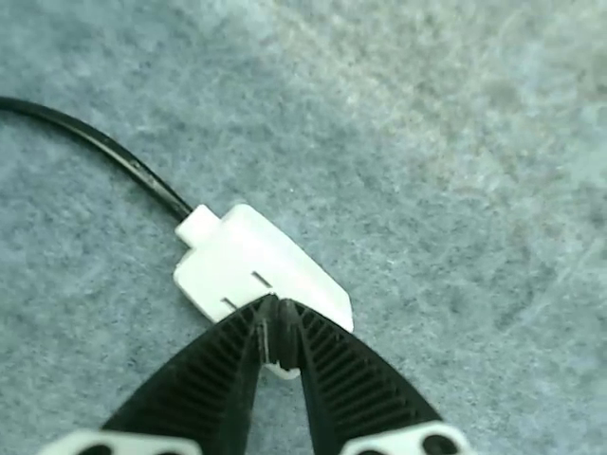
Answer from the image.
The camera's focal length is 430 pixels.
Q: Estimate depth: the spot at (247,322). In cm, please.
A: 11.0cm
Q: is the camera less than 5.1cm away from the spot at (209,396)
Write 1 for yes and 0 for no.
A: 0
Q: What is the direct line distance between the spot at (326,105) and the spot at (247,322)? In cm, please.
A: 8.9cm
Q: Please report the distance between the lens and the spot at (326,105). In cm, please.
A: 16.0cm
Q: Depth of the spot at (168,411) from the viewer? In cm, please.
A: 8.3cm
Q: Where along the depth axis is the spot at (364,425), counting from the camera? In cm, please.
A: 8.2cm
